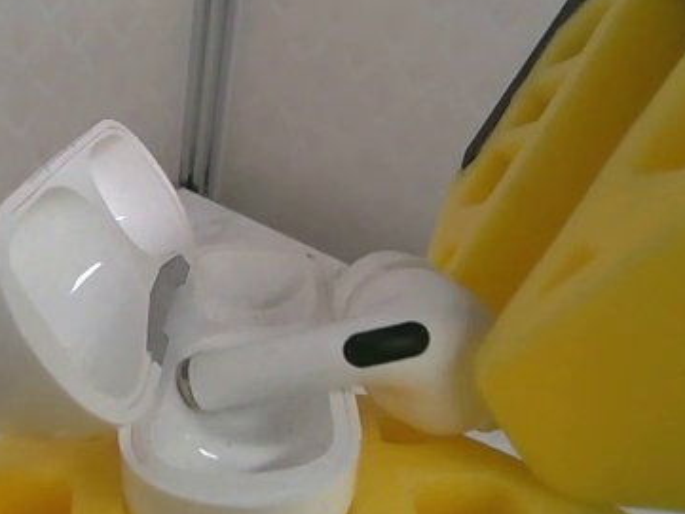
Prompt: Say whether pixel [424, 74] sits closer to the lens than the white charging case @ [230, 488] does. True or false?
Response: False.

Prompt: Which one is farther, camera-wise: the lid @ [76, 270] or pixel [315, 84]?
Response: pixel [315, 84]

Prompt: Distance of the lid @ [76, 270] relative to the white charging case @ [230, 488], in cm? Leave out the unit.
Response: 2.5

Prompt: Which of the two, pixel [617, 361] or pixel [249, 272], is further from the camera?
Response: pixel [249, 272]

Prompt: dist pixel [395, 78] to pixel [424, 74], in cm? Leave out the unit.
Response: 3.1

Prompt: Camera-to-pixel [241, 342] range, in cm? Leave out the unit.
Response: 7.5

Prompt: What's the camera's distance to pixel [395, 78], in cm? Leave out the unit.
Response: 74.4

